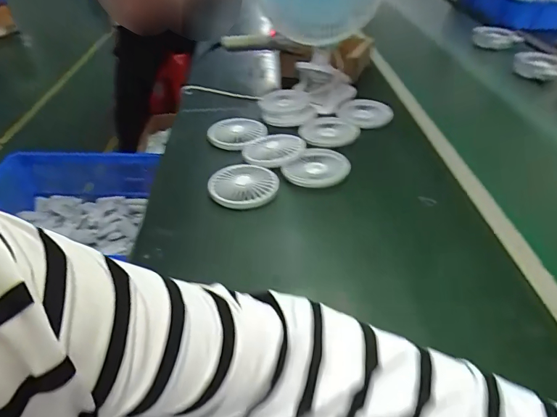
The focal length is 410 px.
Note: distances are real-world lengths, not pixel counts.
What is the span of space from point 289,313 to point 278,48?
1.934ft

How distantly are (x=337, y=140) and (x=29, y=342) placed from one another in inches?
19.16

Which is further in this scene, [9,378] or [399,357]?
[399,357]

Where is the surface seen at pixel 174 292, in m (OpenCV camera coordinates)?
(-0.064, 0.052, 0.252)

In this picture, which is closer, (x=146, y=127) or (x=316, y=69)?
(x=316, y=69)

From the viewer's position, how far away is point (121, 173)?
116.9cm

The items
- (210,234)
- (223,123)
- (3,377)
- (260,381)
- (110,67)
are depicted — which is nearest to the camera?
(3,377)

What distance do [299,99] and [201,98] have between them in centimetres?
18.7

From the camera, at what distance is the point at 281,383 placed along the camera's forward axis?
258 millimetres

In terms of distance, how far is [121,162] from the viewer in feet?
3.827

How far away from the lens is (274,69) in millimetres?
801

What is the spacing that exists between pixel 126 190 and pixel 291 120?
70.1 cm

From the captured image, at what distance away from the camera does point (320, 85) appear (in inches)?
28.53

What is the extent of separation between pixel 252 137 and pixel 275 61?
0.242 m

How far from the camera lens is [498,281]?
400 millimetres

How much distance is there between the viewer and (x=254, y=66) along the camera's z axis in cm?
82.6

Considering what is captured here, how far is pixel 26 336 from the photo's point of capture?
0.190 m

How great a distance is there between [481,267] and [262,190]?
0.858 ft

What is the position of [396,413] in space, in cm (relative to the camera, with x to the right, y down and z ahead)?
(7.3, 12.7, 25.4)

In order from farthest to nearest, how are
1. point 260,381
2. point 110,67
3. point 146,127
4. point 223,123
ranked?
point 146,127
point 110,67
point 223,123
point 260,381

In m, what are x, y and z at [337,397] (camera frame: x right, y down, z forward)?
(0.037, 0.119, 0.259)

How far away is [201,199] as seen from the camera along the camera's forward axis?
0.724 meters

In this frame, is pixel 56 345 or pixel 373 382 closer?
pixel 56 345
